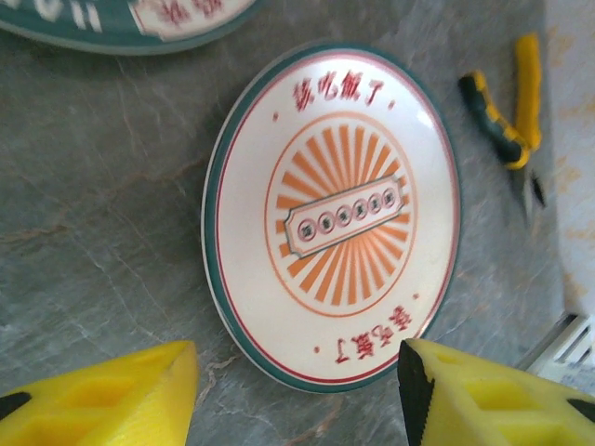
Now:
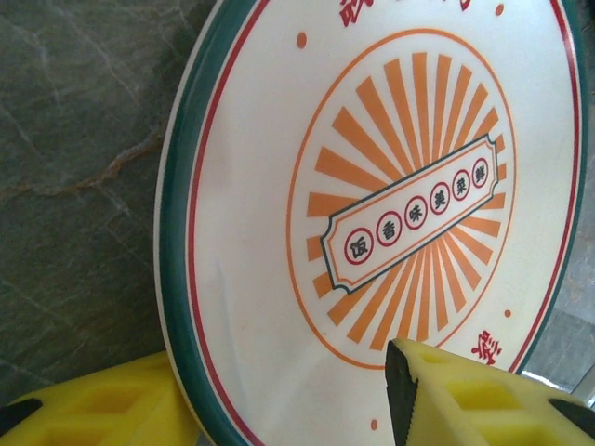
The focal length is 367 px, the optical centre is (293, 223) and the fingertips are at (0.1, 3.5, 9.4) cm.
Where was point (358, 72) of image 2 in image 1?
[306, 133]
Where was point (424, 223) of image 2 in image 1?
[349, 223]
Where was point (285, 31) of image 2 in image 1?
[267, 113]
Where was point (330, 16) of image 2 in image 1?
[290, 106]
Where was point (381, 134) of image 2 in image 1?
[320, 167]
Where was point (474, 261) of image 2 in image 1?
[389, 256]
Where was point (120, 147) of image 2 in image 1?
[185, 161]
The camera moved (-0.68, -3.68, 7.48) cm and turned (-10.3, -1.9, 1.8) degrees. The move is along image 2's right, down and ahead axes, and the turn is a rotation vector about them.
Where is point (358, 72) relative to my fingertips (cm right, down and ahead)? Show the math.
Same point in image 1: (306, 133)
Lens distortion: small
With the camera's turn undone = (306, 133) rotated by (10.3, 1.9, -1.8) degrees = (315, 58)
Disparity in x = 315 - 358 = -43 px
Pixels from centre = 315 - 293 = 22 px
Depth = (focal length * move right - pixels from centre * move ahead) / disparity = (367 * (-0.68) - 22 * 7.48) / (-43) = (-249.56 - 164.56) / (-43) = -414.12 / (-43) = 9.6 cm
Right of the camera = (x - centre x) * depth / focal length = (358 - 293) * 9.6 / 367 = 1.7 cm
Down from the camera = (y - centre y) * depth / focal length = (72 - 223) * 9.6 / 367 = -3.9 cm
From the fingertips = (right, down, depth) - fingertips = (1.7, -3.9, 9.6) - (0.1, 3.5, 9.4) = (1.6, -7.4, 0.2) cm
Between the fingers? no
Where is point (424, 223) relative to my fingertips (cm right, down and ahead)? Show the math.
Same point in image 1: (349, 223)
Lens distortion: small
With the camera's turn undone = (349, 223) rotated by (10.3, 1.9, -1.8) degrees = (362, 154)
Disparity in y = 154 - 223 = -69 px
Pixels from centre = 154 - 223 = -69 px
Depth = (focal length * move down - pixels from centre * move ahead) / disparity = (367 * (-3.68) - (-69) * 7.48) / (-69) = (-1350.56 - (-516.12)) / (-69) = -834.44 / (-69) = 12.1 cm
Right of the camera = (x - centre x) * depth / focal length = (424 - 293) * 12.1 / 367 = 4.3 cm
Down from the camera = (y - centre y) * depth / focal length = (223 - 223) * 12.1 / 367 = 0.0 cm
From the fingertips = (right, down, depth) - fingertips = (4.3, 0.0, 12.1) - (0.1, 3.5, 9.4) = (4.2, -3.5, 2.7) cm
Between the fingers? no
